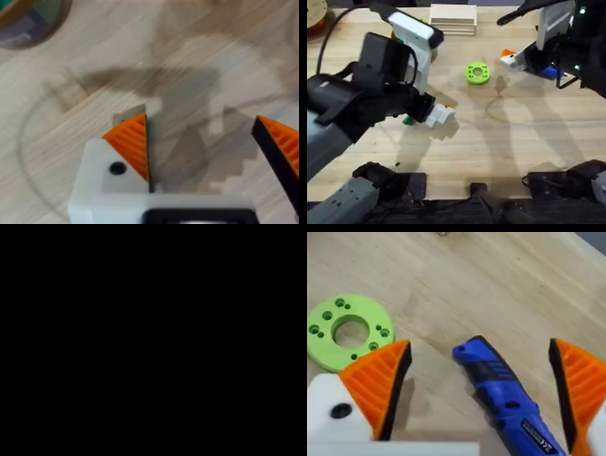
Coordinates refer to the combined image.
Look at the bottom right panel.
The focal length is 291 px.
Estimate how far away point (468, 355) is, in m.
0.326
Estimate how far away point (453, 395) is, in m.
0.341
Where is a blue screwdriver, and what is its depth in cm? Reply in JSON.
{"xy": [506, 399], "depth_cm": 31.6}
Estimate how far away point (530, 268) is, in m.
0.442
